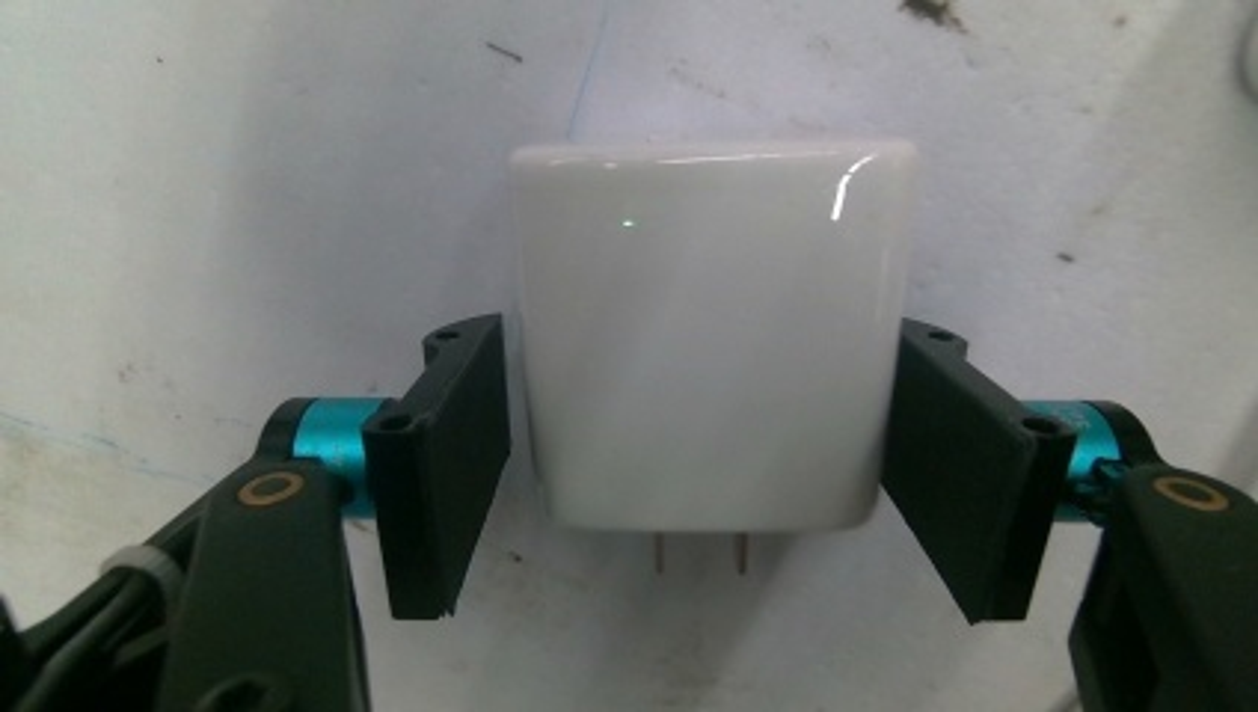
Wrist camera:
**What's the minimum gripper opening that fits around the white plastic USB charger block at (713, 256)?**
4.0 centimeters

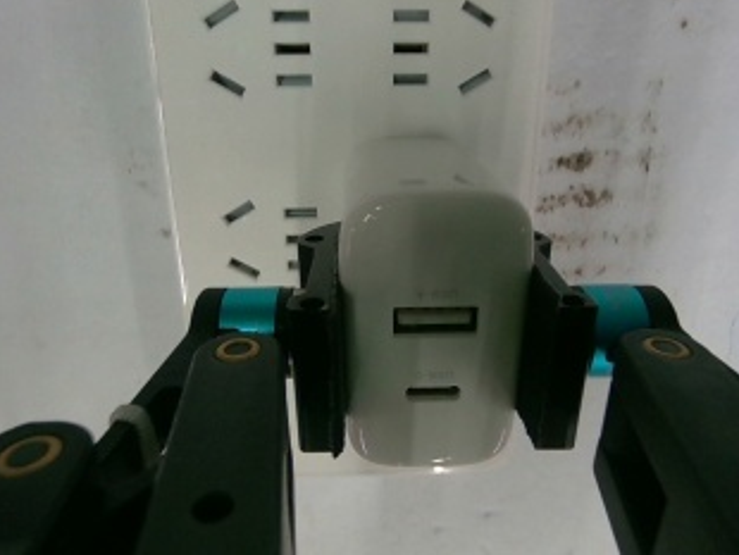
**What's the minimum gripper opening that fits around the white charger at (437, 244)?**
3.1 centimeters

